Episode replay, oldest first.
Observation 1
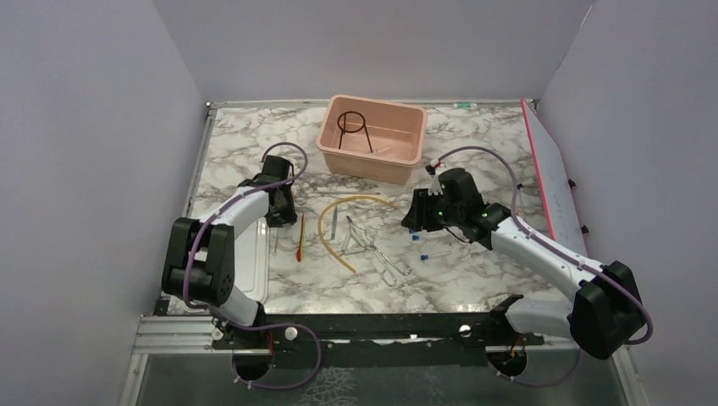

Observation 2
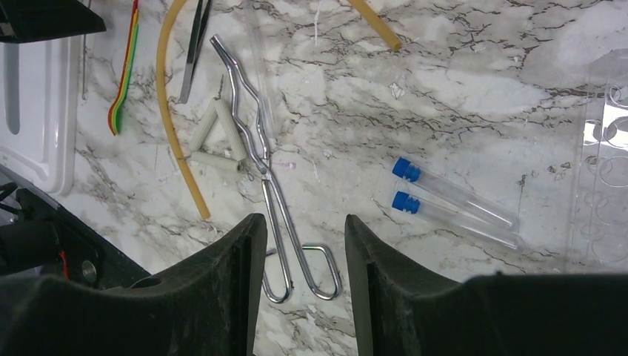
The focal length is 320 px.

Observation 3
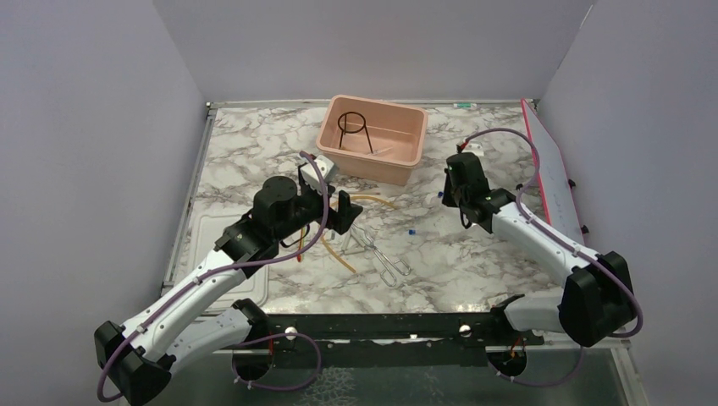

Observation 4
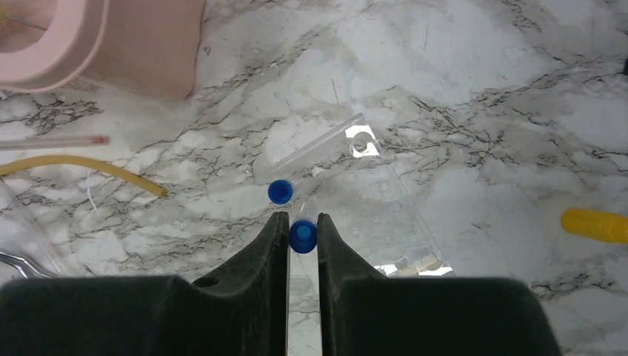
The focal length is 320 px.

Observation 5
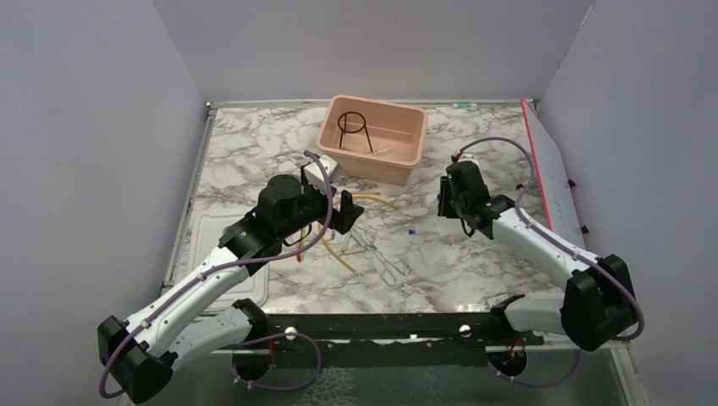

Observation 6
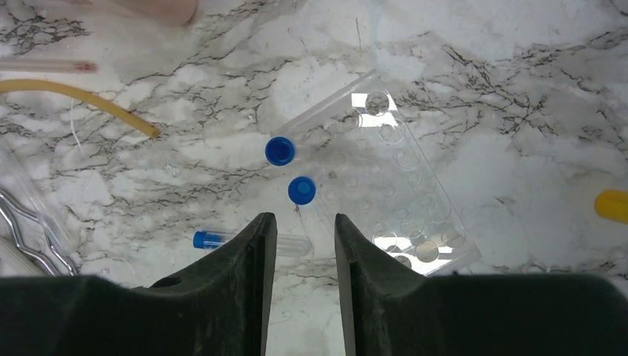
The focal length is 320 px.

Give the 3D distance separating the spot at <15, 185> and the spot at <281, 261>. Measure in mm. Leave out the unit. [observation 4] 305
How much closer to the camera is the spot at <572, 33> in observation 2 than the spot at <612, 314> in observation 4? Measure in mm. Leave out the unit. 68
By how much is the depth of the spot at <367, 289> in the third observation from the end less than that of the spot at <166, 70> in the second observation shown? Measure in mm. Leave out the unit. 283
